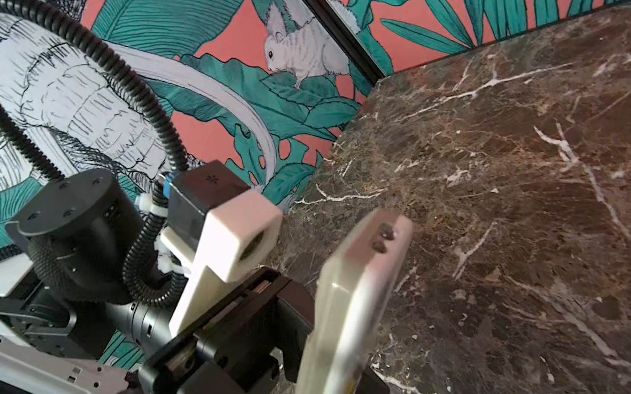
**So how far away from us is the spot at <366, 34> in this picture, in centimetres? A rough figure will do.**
~81 cm

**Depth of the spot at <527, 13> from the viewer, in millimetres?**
~551 mm

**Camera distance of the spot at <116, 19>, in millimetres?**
~648 mm

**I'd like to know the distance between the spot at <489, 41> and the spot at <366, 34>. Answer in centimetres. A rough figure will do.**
~28 cm

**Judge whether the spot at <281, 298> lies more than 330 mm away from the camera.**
no

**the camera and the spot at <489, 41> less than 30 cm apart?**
no

